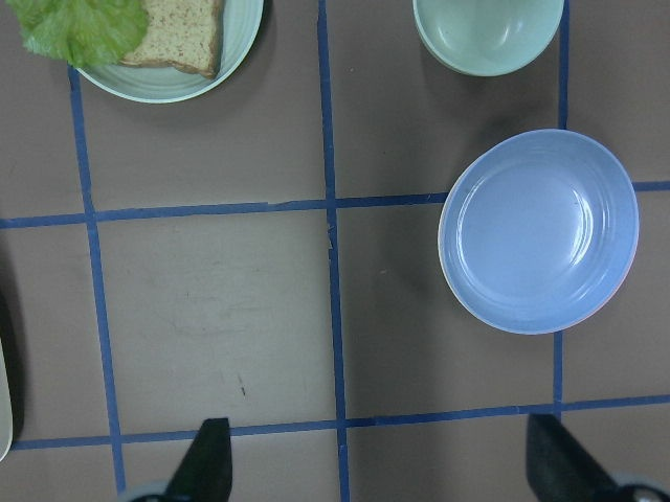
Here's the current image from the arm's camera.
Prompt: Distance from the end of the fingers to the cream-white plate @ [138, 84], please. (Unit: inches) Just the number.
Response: 16.9

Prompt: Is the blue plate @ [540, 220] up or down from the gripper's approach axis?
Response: up

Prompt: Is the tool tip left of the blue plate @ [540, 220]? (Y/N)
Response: Y

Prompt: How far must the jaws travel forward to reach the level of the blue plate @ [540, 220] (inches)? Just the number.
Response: 14.1

